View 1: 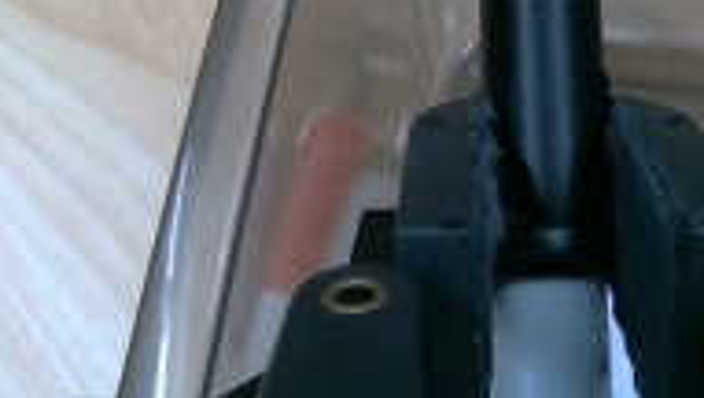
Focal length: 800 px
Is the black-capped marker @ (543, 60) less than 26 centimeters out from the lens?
Yep.

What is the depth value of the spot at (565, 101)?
About 10.4 centimeters.

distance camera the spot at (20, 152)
About 25.2 centimeters.

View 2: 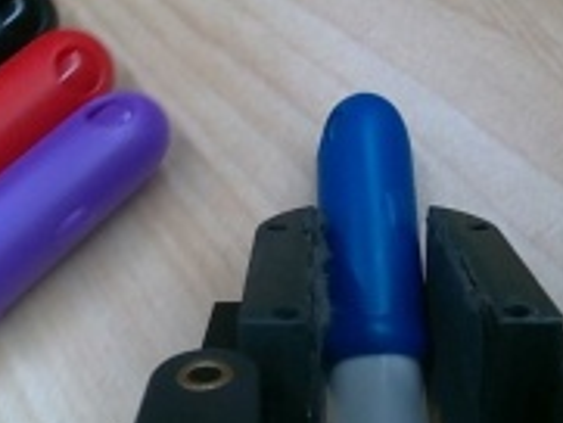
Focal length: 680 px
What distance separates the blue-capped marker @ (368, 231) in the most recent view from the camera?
About 9.0 centimeters.

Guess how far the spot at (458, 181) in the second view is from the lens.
About 12.3 centimeters.

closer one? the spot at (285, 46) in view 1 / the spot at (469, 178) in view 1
The spot at (469, 178) in view 1.

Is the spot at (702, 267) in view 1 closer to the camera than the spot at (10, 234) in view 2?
Yep.

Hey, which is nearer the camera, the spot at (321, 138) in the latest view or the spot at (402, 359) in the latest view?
The spot at (402, 359) in the latest view.

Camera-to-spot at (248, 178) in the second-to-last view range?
About 10.5 centimeters.

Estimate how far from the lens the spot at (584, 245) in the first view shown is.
About 10.0 centimeters.

